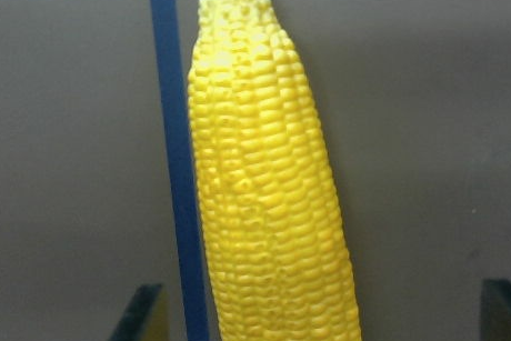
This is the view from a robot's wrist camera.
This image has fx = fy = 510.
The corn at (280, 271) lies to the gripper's left.
